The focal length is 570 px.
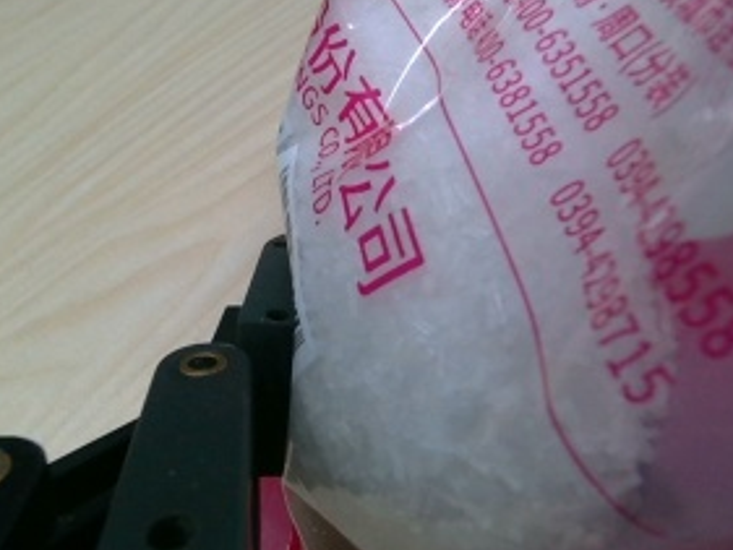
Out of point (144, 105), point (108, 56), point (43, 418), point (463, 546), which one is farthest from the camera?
point (108, 56)

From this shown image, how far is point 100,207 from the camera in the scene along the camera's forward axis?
193 mm

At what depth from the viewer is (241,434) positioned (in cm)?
6.2

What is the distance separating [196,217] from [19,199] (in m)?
0.070

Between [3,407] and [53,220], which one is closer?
[3,407]

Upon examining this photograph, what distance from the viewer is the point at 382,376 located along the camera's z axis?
0.073 m

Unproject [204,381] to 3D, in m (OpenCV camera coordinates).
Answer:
(-0.021, 0.014, 0.071)

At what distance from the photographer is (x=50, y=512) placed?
60 mm

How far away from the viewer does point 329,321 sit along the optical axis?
0.268 ft

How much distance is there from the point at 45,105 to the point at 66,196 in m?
0.055

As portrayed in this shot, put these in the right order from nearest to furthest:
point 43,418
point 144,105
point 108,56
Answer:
point 43,418 < point 144,105 < point 108,56

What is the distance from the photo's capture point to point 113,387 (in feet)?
0.515

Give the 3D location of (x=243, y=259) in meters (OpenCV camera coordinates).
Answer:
(-0.038, -0.005, 0.176)

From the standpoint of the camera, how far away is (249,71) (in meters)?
0.223

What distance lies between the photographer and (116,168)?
203mm

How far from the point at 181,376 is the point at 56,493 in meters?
0.019

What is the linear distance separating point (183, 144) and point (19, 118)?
0.251 ft

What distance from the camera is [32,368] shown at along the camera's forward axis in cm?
16.3

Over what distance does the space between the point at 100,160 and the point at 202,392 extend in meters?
0.167

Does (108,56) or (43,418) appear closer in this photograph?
(43,418)

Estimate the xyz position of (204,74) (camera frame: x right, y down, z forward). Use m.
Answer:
(-0.065, -0.080, 0.225)

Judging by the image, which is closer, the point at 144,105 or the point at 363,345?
the point at 363,345
